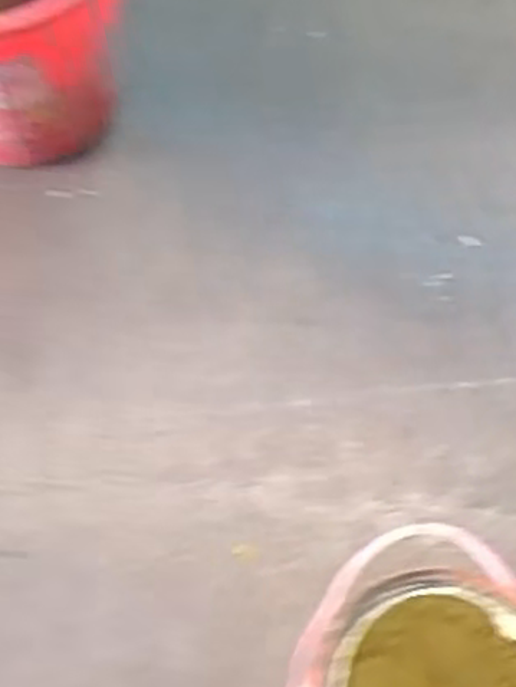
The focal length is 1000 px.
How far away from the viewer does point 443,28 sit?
1.031 meters

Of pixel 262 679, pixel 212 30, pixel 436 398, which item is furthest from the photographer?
pixel 212 30

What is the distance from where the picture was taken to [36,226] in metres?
0.916

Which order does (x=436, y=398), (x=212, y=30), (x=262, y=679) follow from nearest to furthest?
(x=262, y=679) → (x=436, y=398) → (x=212, y=30)

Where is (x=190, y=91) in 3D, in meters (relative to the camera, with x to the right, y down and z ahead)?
(-0.067, -0.250, 0.971)

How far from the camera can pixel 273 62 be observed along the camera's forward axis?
1.007 metres

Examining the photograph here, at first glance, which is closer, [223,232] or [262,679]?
[262,679]

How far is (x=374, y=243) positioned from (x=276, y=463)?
0.229 m

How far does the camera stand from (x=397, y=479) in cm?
83.5

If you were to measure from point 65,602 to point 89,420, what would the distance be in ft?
0.466

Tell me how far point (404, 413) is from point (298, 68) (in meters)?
0.381

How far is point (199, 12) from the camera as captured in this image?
1.010 metres

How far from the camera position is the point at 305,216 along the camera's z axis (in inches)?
36.68

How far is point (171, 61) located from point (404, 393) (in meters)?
0.403

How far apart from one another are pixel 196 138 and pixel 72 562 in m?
0.405

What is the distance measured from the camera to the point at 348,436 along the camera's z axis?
2.776 feet

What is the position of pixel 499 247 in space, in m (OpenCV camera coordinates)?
(0.222, -0.088, 0.923)

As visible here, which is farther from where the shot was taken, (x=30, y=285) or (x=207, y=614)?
(x=30, y=285)

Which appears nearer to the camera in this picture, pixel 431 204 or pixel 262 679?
pixel 262 679

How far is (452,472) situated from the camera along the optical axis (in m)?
0.838

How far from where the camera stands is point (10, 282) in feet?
2.932

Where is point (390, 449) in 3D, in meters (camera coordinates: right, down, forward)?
(0.109, 0.086, 0.845)

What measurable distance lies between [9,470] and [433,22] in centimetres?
62.5
